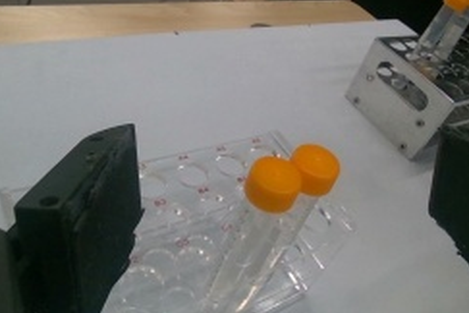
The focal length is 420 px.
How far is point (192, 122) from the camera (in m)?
0.357
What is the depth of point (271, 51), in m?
0.481
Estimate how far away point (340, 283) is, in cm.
28.0
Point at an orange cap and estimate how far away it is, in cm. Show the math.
Location: (273, 180)
Edge pixels: (261, 209), (285, 161)
Size in the image = sqrt((285 - 261)^2 + (209 - 161)^2) = 54 px
Real size: about 2.1 cm
Distance from the camera = focal length * real size / size in the image = 420 * 2.1 / 54 = 16.3 cm
